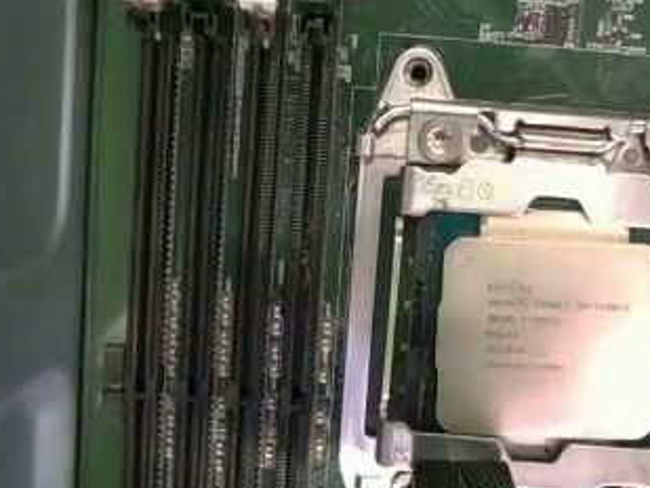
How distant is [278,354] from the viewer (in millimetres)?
172

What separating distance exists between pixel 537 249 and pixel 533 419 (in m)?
0.034

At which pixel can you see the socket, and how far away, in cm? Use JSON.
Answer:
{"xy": [379, 295], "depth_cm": 16.7}

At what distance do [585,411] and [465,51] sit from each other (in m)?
0.075

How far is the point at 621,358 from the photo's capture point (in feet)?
0.525

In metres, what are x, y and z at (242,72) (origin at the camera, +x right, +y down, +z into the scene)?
(-0.016, -0.033, 0.161)

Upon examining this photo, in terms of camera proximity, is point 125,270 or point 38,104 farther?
point 125,270

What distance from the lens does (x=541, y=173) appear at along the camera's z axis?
6.15 inches

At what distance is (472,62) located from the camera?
0.160 metres

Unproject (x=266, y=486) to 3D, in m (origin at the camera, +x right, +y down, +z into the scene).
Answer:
(-0.012, 0.050, 0.177)

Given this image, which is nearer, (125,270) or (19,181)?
(19,181)

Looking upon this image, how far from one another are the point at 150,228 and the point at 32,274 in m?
0.024

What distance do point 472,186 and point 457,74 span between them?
2.3 centimetres

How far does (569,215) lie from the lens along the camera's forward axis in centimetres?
15.7

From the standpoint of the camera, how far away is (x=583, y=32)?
0.157m

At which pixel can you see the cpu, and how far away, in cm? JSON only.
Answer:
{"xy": [556, 335], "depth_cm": 16.0}

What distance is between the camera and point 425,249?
16.3 cm

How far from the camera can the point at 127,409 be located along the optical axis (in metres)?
0.176
